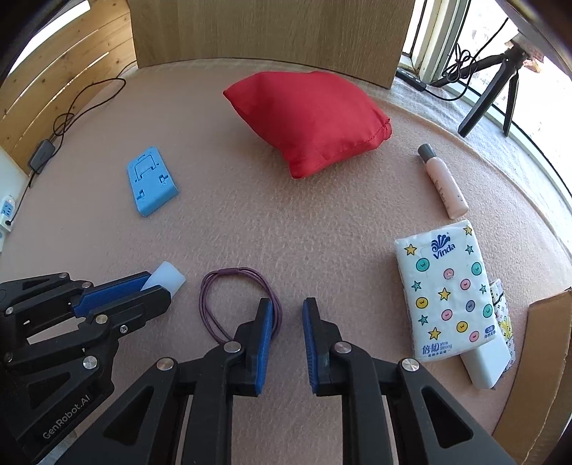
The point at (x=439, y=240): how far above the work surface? 3.4 centimeters.
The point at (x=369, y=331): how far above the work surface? 0.0 centimeters.
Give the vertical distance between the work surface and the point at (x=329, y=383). 5.3 centimeters.
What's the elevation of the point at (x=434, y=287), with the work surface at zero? 2.9 centimeters.
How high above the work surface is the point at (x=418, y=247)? 2.8 centimeters.
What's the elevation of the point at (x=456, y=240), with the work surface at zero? 3.9 centimeters.
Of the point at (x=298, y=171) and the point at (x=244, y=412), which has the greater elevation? The point at (x=298, y=171).
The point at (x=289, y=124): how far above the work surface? 4.4 centimeters.
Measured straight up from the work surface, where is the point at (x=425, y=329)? 2.5 centimeters.
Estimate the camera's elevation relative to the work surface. 13.0 centimeters.
